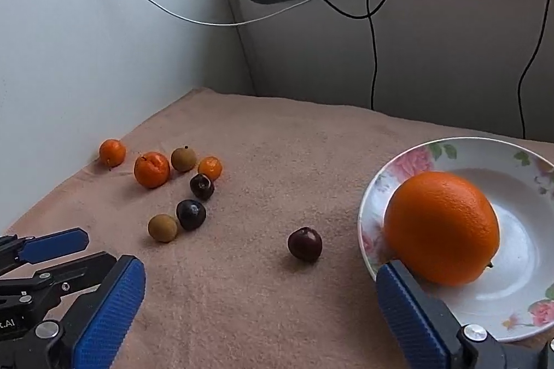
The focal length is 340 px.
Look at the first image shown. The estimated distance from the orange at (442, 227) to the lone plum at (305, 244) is 4.0 inches.
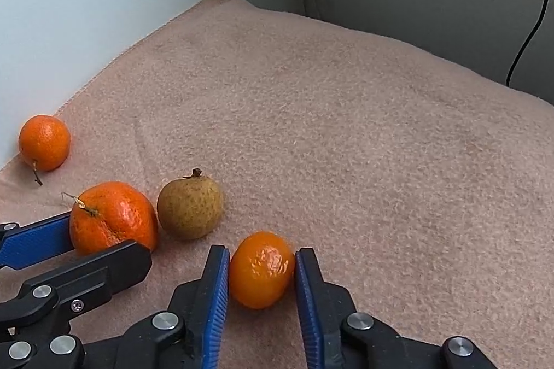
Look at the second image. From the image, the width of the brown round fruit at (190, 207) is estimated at 1.2 inches.
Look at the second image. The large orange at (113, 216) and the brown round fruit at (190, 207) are 1.3 inches apart.
